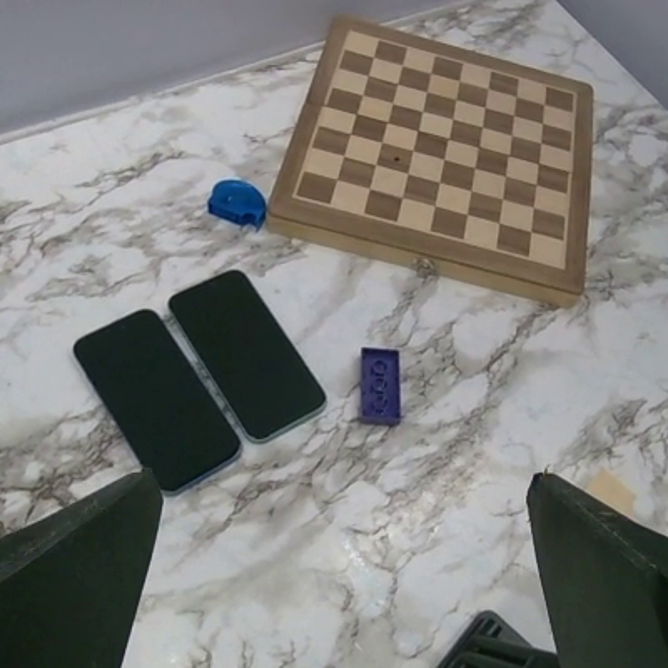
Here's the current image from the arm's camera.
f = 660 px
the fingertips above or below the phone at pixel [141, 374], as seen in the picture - below
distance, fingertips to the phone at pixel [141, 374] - 390mm
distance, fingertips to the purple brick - 369mm
